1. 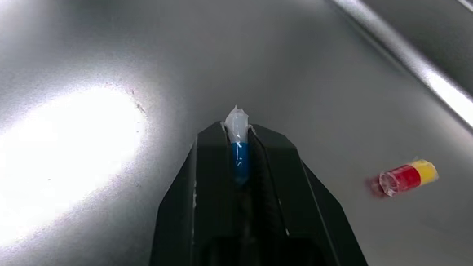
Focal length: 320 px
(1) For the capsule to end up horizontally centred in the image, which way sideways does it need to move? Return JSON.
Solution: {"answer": "left"}
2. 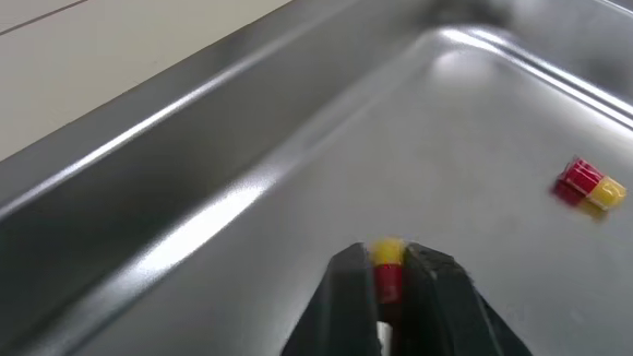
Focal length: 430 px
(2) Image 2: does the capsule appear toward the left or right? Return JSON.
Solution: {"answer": "right"}
